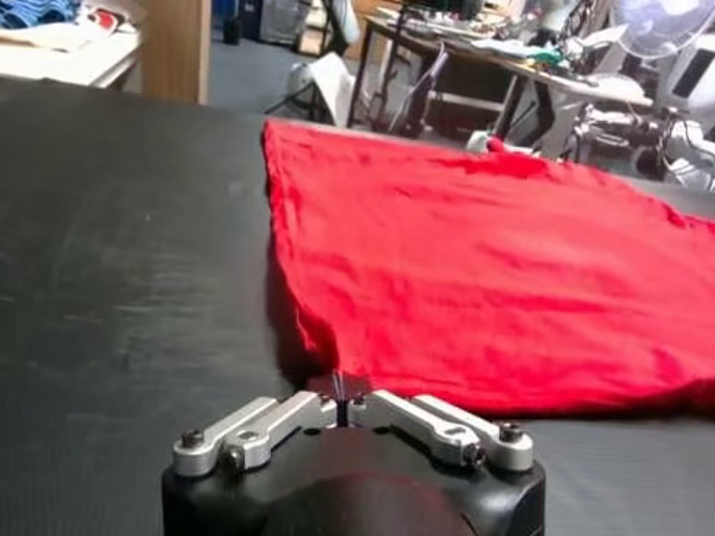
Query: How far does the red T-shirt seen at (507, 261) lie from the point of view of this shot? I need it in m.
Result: It's roughly 0.379m from the lens.
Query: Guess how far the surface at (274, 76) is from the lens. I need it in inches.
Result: The camera is 167.0in from the surface at (274, 76).
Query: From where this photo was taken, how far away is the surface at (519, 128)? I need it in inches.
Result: 121.2in, roughly.
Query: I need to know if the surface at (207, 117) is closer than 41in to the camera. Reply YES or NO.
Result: YES.
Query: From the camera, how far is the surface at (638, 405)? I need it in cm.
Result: 27.6cm, roughly.
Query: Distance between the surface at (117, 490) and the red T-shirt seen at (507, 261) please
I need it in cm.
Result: Straight line: 30.6cm.
